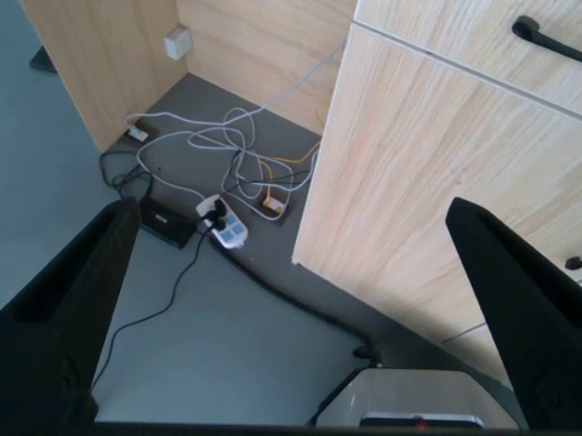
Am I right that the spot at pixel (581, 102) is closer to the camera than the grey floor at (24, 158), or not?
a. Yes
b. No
a.

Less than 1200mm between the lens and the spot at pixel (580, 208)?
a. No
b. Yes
b.

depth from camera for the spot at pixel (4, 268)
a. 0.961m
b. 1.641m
a.

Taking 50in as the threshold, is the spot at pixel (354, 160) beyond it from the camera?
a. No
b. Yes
a.

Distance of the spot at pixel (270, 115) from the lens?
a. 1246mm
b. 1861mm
a.

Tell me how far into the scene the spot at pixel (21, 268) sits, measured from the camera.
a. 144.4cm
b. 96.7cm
b.

